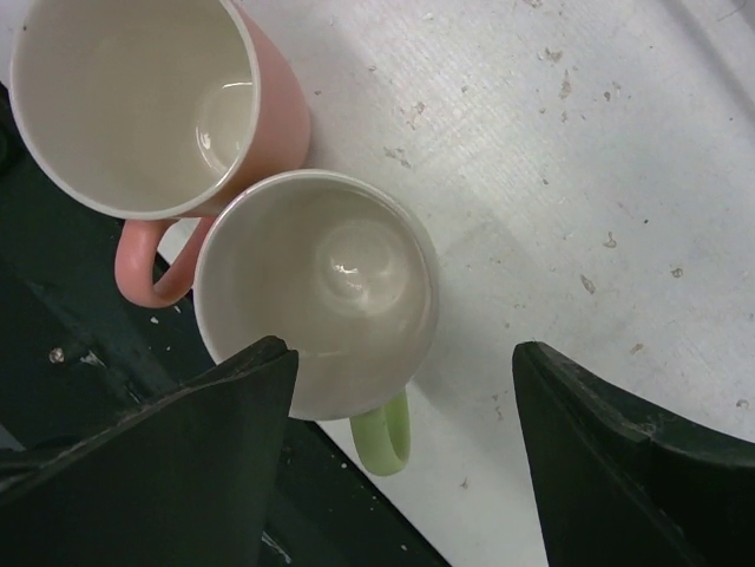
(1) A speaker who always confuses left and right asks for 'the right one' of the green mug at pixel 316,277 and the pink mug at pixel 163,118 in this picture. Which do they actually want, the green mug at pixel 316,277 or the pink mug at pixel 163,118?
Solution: the pink mug
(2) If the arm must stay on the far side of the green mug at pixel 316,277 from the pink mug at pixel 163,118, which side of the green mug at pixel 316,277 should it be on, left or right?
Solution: right
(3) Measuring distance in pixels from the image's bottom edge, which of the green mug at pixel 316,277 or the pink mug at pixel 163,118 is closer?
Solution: the green mug
